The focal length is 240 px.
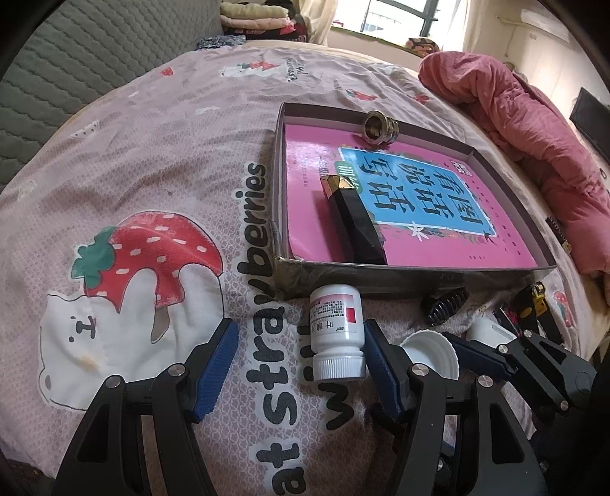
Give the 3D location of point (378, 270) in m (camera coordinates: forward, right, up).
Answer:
(0.110, 0.037, -0.004)

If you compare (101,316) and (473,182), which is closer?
(101,316)

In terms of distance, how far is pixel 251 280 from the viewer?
128 millimetres

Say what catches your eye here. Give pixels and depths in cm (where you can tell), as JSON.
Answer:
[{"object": "black faceted case", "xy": [355, 225], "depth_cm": 13.3}, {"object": "metal fitting", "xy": [379, 128], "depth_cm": 22.7}, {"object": "grey headboard", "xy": [76, 69]}, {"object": "red quilt", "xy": [534, 126]}, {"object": "shallow dark tray", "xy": [381, 275], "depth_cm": 11.4}, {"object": "white pill bottle", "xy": [336, 336], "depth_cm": 10.0}]

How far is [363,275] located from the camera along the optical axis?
4.44 inches

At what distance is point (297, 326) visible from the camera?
4.63 inches

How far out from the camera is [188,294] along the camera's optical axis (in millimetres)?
111

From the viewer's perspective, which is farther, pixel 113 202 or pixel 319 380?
pixel 113 202

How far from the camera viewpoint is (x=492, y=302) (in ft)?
0.486

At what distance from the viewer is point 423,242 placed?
0.165m

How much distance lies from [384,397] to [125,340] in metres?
0.131

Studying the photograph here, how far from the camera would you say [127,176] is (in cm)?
16.0

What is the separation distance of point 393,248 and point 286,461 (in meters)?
0.147

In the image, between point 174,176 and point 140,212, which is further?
point 174,176

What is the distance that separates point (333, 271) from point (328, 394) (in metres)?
0.061

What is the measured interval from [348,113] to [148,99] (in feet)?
1.116

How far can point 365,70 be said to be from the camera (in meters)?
0.493

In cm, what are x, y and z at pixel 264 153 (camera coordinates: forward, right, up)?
(20.9, -3.5, 10.4)
